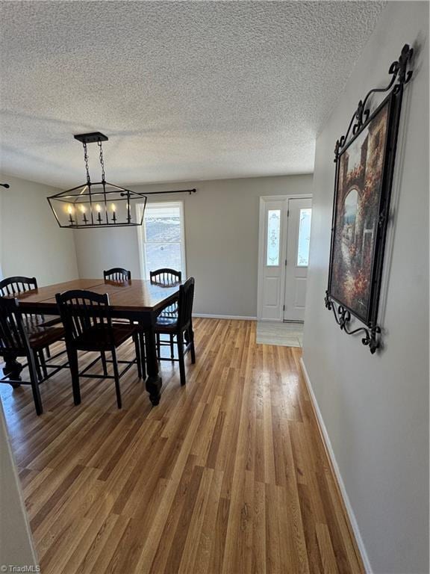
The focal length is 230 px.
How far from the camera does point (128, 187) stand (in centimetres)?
433

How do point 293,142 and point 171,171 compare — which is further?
point 171,171

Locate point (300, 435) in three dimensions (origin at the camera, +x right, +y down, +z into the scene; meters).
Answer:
(0.65, 1.12, 1.72)

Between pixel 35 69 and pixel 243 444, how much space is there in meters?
2.73

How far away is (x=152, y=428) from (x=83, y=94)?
8.10 ft

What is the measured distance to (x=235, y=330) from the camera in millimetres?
3775

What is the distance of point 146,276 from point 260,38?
12.9ft

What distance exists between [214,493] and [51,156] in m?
3.61

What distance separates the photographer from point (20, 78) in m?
1.39

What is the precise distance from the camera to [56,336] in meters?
2.24

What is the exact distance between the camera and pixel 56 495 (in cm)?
132

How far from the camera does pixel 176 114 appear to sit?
1.84 m

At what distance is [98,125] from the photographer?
1967 mm

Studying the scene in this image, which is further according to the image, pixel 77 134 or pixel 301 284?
pixel 301 284

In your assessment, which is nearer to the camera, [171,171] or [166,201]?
[171,171]

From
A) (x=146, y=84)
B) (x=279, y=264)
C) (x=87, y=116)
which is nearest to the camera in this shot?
(x=146, y=84)

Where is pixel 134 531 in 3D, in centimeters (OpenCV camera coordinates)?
(-41, 124, 115)

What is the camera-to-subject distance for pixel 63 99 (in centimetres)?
160

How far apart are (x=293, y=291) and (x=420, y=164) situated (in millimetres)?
3432

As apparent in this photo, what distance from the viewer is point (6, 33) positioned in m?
1.08

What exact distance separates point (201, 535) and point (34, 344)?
191 centimetres

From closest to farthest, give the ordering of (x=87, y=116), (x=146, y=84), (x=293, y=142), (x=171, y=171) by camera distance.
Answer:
(x=146, y=84) < (x=87, y=116) < (x=293, y=142) < (x=171, y=171)

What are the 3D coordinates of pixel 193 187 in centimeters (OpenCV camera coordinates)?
(-38, -175, 401)
